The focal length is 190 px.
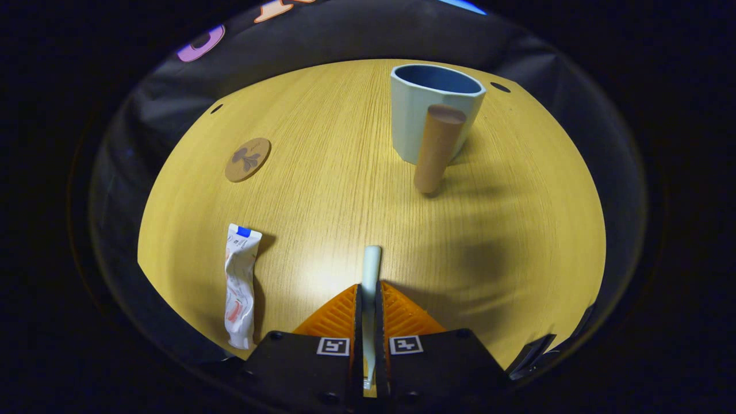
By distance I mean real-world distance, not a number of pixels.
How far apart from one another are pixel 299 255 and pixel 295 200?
6.4 cm

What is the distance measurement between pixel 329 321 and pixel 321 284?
68 mm

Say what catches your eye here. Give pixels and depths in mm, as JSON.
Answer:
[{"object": "wooden desktop", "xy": [322, 190], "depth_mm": 185}, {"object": "pale cup", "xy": [428, 115], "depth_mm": 84}, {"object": "round brown coaster", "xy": [248, 159], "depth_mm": 213}, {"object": "crumpled white toothpaste tube", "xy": [240, 284], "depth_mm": 134}, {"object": "pale green toothbrush", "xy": [370, 265], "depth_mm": 144}]

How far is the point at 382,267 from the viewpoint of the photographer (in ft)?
0.494

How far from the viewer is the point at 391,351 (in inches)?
2.25

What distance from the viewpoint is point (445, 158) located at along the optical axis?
0.108m

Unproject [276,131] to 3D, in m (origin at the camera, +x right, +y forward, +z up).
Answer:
(-0.142, 0.234, 0.140)

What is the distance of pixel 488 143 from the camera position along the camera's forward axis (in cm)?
18.8

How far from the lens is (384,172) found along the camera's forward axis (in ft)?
0.607

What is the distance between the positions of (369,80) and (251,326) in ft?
1.546

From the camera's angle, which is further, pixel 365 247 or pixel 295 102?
pixel 295 102

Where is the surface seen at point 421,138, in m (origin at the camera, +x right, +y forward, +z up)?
(0.046, 0.143, 0.071)

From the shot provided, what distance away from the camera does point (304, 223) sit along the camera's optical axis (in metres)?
0.173

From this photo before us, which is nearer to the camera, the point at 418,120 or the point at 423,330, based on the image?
the point at 423,330

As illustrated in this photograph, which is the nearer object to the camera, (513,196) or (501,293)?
(501,293)

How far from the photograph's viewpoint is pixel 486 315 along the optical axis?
120 mm

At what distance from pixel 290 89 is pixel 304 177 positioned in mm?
310

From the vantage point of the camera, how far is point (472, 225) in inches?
6.09
